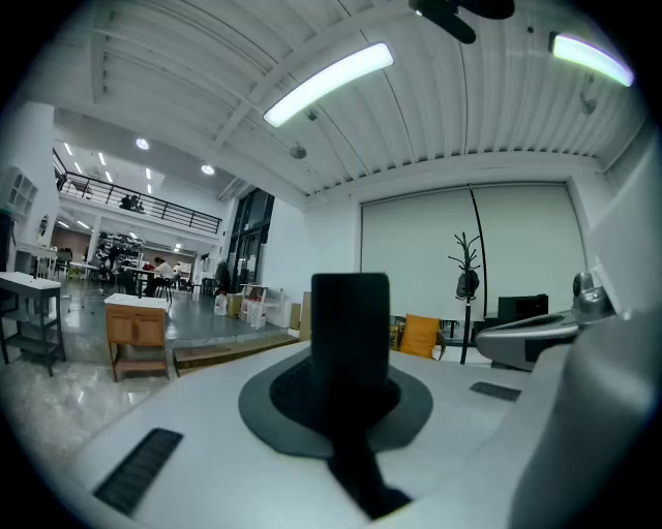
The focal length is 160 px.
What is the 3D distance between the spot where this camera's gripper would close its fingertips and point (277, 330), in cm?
291.9

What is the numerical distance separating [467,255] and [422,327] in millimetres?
936

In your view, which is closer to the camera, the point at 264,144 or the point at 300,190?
the point at 264,144

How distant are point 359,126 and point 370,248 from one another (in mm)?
1746

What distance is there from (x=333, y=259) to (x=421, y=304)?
59.23 inches

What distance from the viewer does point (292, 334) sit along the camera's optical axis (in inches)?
106.53

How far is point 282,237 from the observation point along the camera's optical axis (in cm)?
350.3

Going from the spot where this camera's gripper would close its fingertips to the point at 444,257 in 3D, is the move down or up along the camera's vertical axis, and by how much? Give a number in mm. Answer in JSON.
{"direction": "up", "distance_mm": 145}

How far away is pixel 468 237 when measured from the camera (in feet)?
5.592

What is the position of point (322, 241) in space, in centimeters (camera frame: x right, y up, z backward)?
(-14.5, 42.5, -282.2)

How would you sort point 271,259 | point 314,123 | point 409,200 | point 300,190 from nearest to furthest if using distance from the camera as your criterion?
point 314,123 → point 409,200 → point 300,190 → point 271,259

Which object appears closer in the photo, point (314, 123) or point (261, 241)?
point (314, 123)

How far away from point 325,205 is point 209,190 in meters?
6.652

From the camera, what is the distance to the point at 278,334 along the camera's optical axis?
2.603 meters

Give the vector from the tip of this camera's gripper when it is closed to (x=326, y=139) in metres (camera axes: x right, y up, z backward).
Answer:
(-0.058, 1.683, -1.615)

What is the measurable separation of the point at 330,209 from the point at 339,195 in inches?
12.20

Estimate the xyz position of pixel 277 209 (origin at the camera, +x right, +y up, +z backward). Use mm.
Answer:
(-1371, 1451, -3856)

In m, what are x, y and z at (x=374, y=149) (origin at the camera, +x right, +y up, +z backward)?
(0.617, 1.594, -1.829)

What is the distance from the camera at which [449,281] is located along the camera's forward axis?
69.79 inches

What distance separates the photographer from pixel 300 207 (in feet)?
10.151

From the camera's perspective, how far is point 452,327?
211.7cm

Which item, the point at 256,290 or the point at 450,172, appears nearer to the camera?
the point at 450,172

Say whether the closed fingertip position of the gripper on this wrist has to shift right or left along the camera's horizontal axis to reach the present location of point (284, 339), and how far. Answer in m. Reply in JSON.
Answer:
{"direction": "left", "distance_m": 0.758}

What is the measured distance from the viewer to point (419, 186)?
2.057 metres

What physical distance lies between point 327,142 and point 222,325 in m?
3.289

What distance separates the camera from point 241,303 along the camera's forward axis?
10.415 ft

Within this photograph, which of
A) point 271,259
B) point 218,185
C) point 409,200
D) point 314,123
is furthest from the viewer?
point 218,185
